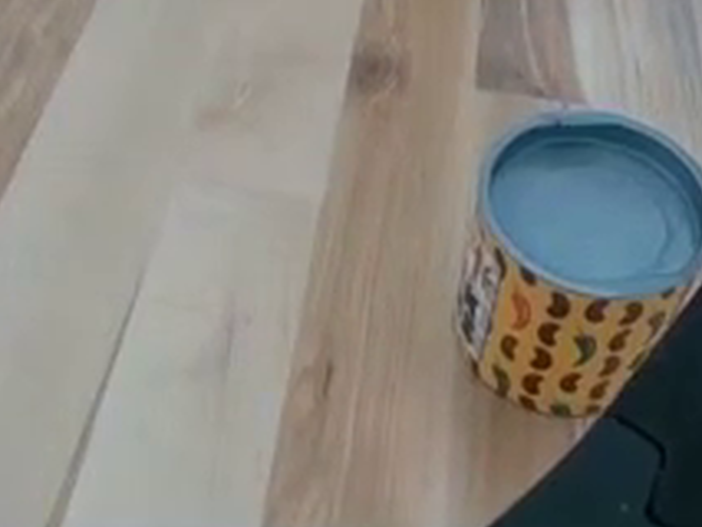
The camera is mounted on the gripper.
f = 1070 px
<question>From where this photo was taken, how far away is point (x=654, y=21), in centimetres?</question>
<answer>It's about 41.1 cm away.</answer>
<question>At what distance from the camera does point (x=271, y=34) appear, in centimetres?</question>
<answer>The camera is 39.0 cm from point (x=271, y=34).</answer>
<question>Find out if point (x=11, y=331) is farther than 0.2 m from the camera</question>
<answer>Yes.</answer>
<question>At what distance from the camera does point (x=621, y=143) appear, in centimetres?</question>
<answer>Close to 29.1 cm.</answer>
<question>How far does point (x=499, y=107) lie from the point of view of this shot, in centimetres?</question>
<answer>Somewhere near 37.4 cm.</answer>
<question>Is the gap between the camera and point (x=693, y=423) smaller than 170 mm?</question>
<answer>Yes.</answer>
